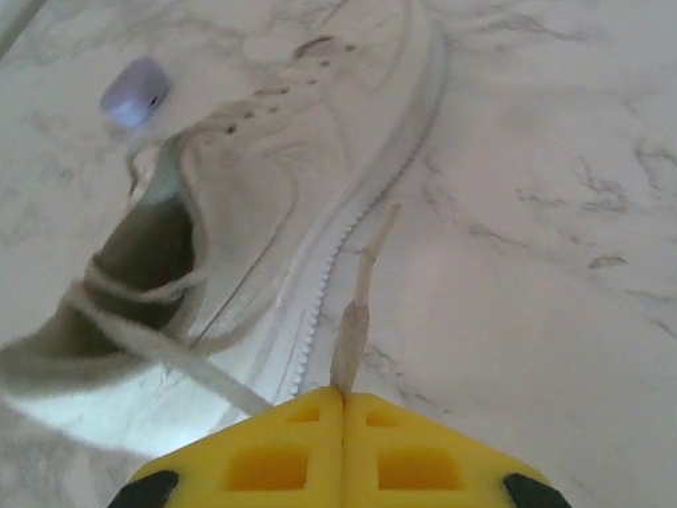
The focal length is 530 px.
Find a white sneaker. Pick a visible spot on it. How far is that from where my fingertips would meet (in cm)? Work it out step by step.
Where the fingertips would meet: pixel (343, 420), depth ≈ 9.3 cm
White sneaker: pixel (202, 289), depth ≈ 19.3 cm
Forward = object depth − fingertip depth = 19.3 − 9.3 = 10.0 cm
Right of the fingertips ≈ -5.1 cm
Down from the fingertips ≈ -0.9 cm
Straight-line distance = √(forward² + right² + down²) = √(10.0² + (-5.1)² + (-0.9)²) = 11.3 cm
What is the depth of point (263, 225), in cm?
21.2
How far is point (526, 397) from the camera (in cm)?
20.8
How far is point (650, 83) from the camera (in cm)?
25.5
